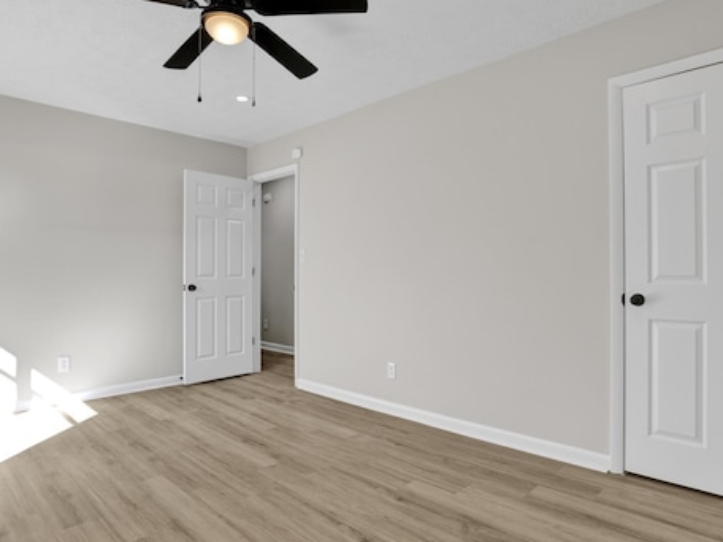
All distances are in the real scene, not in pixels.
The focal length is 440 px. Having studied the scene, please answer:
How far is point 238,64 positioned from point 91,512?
2741 mm

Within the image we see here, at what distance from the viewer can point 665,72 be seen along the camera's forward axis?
2.30m

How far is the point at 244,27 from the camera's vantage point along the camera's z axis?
1984 mm

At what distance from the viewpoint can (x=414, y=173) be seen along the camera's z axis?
3386mm

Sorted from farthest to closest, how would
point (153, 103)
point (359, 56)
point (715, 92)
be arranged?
point (153, 103) → point (359, 56) → point (715, 92)

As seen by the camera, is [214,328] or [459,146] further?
[214,328]

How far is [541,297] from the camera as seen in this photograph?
2.68 meters

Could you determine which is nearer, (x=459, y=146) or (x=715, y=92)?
(x=715, y=92)

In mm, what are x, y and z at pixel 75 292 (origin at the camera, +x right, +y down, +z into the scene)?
(-2549, 196, 3942)

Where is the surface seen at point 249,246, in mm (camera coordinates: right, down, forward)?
(-1251, -269, 4932)

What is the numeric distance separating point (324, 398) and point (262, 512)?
1.98m

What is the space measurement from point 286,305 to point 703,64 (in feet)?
17.5

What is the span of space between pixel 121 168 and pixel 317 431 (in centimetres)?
310

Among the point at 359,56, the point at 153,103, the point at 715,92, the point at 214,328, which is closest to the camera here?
the point at 715,92

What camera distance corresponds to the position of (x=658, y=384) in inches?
90.4

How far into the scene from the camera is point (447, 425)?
10.2ft

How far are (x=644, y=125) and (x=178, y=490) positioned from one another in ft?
10.3

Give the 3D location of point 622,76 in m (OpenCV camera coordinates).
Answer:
(1.45, -1.08, 2.42)

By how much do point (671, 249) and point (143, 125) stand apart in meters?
4.48

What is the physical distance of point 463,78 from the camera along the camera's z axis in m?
3.10

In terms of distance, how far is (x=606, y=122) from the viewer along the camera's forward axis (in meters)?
2.47

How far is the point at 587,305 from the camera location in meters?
2.50

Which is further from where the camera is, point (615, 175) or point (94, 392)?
point (94, 392)
